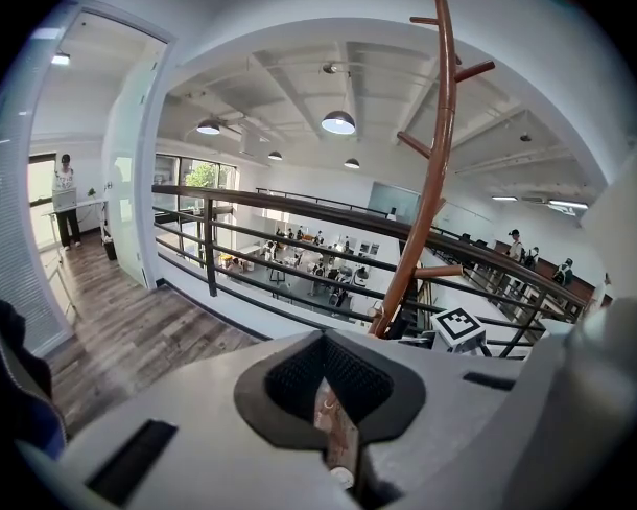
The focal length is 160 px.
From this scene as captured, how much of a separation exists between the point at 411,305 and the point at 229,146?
6.295m

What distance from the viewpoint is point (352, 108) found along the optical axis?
324.3cm

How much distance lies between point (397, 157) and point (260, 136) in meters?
4.781

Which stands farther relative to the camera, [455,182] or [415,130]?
[455,182]

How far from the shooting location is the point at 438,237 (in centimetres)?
68.1

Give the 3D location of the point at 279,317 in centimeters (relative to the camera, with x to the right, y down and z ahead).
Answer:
(-30.5, 48.5, 117.0)

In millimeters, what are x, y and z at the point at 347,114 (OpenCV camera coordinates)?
(415, -2073, 1855)

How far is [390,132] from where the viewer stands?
13.858 feet

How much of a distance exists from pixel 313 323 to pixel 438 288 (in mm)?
4448

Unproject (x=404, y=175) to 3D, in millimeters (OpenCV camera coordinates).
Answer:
(3282, -3062, 5221)

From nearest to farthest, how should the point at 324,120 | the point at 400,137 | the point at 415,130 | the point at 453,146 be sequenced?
the point at 400,137 < the point at 324,120 < the point at 453,146 < the point at 415,130

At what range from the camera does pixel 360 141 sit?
16.436ft

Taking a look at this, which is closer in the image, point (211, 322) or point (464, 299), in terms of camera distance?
point (211, 322)

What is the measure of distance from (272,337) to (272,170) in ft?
22.347

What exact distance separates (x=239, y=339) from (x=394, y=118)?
582.5cm

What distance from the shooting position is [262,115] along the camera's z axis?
381.5 cm

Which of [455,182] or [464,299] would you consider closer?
[464,299]

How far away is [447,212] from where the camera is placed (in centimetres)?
504.7

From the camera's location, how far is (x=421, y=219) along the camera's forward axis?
24.6cm

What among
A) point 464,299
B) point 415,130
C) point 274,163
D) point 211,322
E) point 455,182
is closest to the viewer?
point 211,322

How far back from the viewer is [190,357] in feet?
2.501

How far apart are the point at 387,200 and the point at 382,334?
21.953 ft

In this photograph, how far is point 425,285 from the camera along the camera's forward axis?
4476mm
